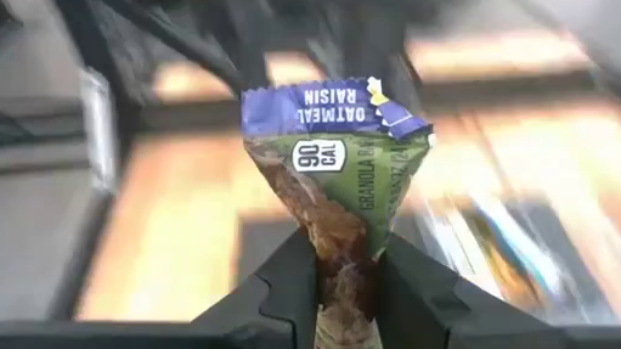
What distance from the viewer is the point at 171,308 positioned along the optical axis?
39.3 centimetres

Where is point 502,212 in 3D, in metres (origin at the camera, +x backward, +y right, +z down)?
(-0.472, 0.228, 0.045)

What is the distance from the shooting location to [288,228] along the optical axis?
0.467 meters

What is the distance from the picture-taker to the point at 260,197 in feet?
1.653

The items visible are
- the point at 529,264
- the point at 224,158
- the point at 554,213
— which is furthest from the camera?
the point at 224,158

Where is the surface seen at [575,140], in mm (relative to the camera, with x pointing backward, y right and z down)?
(-563, 375, -48)

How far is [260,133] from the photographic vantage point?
0.087 m

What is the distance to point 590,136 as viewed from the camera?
0.568m

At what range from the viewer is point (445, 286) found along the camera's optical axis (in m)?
0.072

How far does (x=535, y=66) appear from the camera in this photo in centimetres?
72.0

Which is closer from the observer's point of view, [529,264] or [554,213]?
[529,264]

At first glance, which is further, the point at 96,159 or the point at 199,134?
the point at 199,134

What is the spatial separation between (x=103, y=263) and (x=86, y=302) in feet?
0.159

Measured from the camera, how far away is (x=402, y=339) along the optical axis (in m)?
0.078

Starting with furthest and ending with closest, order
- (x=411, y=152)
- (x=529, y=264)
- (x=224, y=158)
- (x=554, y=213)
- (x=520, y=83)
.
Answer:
(x=520, y=83) → (x=224, y=158) → (x=554, y=213) → (x=529, y=264) → (x=411, y=152)

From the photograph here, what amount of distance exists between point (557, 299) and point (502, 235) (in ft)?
0.279

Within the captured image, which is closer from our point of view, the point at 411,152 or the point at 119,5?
the point at 411,152

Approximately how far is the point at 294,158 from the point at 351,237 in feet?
0.072

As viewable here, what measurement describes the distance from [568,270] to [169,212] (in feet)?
1.494

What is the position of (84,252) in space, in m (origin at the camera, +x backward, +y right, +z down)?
(-0.446, -0.260, 0.089)

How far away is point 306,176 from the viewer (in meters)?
0.084

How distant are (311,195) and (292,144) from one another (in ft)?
0.039

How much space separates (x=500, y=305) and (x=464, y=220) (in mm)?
427
